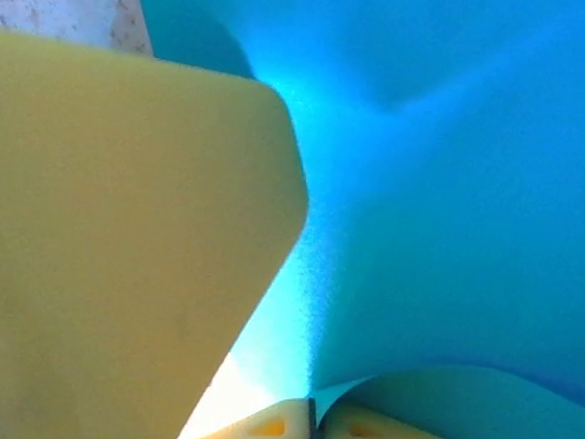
| the spot at [476, 247] depth | 63mm. |
| depth to the spot at [402, 213] | 68mm. |
| range to the spot at [486, 322] | 66mm. |
| distant one of the spot at [271, 340], the spot at [380, 47] | The spot at [271, 340]. |
| range the spot at [402, 213] to the spot at [486, 322] | 17mm. |
| the spot at [404, 424]–the spot at [271, 340] distance | 27mm. |
